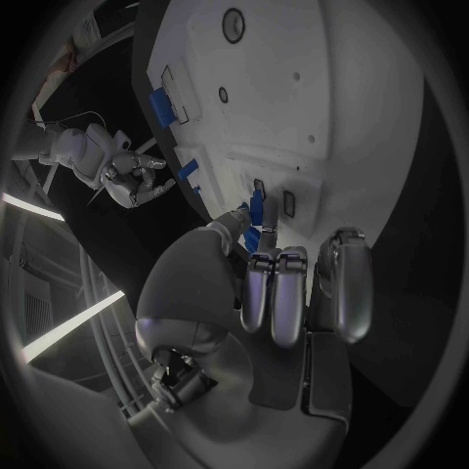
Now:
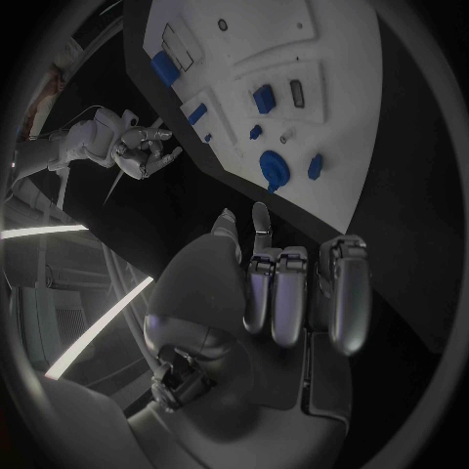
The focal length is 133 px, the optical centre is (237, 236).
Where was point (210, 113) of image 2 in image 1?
[201, 173]
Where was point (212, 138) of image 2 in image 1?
[201, 191]
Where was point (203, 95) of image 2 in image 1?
[196, 153]
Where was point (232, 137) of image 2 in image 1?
[219, 200]
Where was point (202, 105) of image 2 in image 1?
[194, 161]
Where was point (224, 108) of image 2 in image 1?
[215, 173]
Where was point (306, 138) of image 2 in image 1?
[290, 236]
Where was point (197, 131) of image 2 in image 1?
[188, 178]
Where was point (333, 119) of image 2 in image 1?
[320, 235]
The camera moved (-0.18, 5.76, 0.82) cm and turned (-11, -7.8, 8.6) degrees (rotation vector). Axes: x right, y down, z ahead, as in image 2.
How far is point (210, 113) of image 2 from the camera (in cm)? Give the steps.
In image 1: (201, 173)
Lens distortion: too large to triangulate
Depth ≈ 21.1 cm
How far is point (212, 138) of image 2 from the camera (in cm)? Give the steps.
In image 1: (201, 191)
Lens distortion: too large to triangulate
Depth ≈ 28.4 cm
